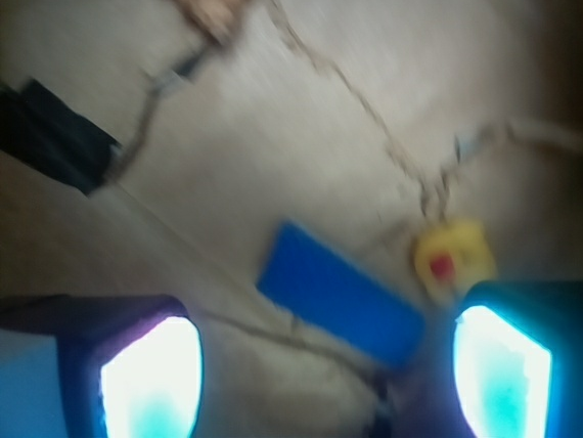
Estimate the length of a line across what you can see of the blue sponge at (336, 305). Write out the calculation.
True size ≈ 2.6 cm
Edge pixels: (323, 328), (358, 271)
Size in pixels = √((358 - 323)² + (328 - 271)²) = 67 px
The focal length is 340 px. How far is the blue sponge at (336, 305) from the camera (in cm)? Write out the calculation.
Distance = focal length × true size / size in pixels = 340 × 2.6 / 67 = 13.2 cm
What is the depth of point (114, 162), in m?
0.130
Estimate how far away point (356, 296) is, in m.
0.128
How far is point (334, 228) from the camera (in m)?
0.144
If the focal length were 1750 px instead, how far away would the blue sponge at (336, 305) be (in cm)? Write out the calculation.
Distance = focal length × true size / size in pixels = 1750 × 2.6 / 67 = 67.9 cm
